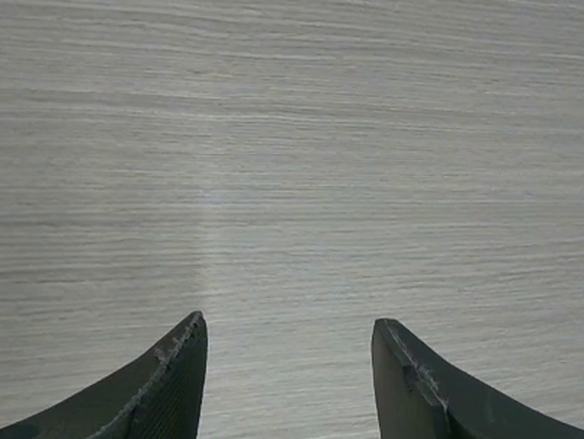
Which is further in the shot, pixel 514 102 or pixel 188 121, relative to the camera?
pixel 514 102

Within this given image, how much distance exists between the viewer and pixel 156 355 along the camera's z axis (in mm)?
112

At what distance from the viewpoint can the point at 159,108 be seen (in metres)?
0.323

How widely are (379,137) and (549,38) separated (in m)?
0.152

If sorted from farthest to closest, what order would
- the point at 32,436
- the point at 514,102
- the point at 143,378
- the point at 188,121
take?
the point at 514,102 → the point at 188,121 → the point at 143,378 → the point at 32,436

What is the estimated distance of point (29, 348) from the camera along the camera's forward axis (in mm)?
297

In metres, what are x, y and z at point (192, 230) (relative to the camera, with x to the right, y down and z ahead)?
(-0.056, 0.007, 0.324)

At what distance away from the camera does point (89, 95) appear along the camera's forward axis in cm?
31.3

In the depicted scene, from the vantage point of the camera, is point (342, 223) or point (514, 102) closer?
point (342, 223)

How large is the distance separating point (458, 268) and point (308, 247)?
0.344ft

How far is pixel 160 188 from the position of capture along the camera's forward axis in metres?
0.321

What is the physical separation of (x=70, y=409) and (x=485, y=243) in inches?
13.27

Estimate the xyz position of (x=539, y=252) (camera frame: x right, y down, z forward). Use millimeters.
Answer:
(173, 23, 391)

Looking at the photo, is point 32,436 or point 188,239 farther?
point 188,239

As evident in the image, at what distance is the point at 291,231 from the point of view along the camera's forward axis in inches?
13.43

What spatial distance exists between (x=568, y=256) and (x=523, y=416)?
35.8 cm

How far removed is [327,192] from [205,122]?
0.271ft

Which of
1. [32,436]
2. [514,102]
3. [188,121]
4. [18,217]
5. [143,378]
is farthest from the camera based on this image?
[514,102]

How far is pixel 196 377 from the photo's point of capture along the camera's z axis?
0.423 ft

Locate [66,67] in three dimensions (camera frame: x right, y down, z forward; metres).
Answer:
(-0.120, -0.080, 0.310)

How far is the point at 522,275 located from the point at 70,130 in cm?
30.0

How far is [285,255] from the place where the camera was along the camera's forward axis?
0.339 m

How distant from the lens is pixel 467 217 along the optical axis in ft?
1.233
